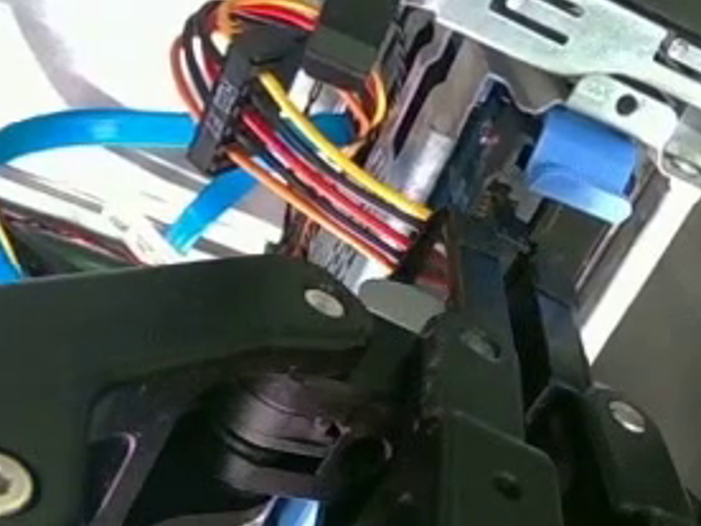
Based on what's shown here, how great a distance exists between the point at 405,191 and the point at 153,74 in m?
0.16

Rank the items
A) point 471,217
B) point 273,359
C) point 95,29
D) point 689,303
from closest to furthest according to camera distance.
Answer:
point 273,359, point 471,217, point 689,303, point 95,29

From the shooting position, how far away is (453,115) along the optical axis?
166 millimetres

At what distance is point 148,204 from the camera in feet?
1.08

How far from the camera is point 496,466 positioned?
0.301 feet

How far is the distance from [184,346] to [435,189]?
84 millimetres

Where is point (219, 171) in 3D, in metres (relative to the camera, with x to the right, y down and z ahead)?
(-0.021, -0.015, 0.169)

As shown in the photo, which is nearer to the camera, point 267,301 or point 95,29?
point 267,301

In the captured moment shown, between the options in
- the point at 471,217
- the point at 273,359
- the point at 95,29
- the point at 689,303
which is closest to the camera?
the point at 273,359

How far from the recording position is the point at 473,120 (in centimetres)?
16.5

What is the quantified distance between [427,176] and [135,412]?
0.290 ft

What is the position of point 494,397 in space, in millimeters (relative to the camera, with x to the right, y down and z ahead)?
(16, 15, 108)

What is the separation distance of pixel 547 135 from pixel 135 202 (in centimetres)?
20.0

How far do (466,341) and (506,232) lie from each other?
4.7 centimetres

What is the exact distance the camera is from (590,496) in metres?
0.11

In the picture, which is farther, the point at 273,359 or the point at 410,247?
the point at 410,247

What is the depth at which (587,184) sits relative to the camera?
15.5cm

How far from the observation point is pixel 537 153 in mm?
155

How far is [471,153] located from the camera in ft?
0.54

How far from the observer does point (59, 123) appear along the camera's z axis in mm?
186

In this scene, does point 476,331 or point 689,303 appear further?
point 689,303

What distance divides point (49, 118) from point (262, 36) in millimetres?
47

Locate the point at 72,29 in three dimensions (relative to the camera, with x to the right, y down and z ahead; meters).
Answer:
(-0.081, -0.068, 0.306)
